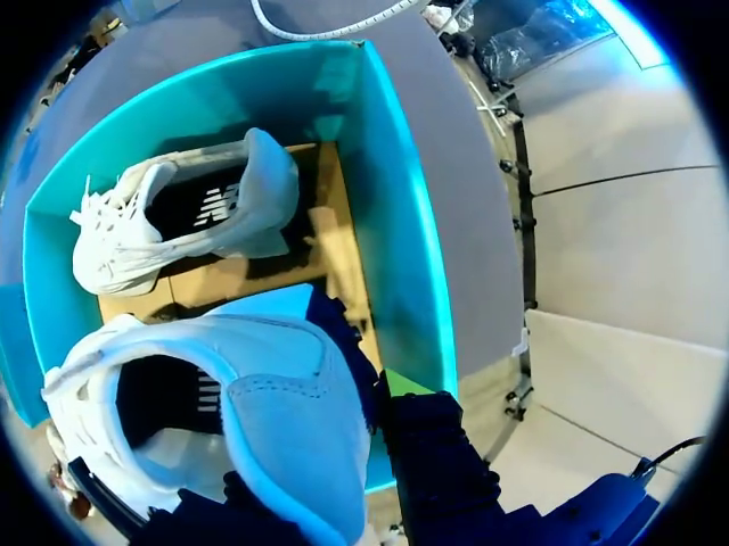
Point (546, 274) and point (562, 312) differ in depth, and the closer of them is point (562, 312).
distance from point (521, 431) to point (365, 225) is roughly 1932mm
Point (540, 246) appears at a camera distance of 1118mm.
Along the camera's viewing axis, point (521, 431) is 1213mm out.
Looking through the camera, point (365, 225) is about 206mm away.
